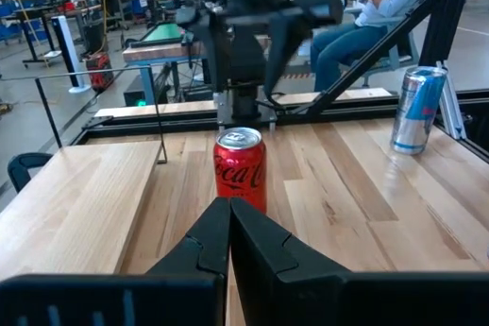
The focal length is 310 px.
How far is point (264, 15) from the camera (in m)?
0.320
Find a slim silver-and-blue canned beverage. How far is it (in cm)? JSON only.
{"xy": [425, 78], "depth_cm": 45.0}
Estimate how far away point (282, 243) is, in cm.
7.0
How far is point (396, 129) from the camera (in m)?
0.513
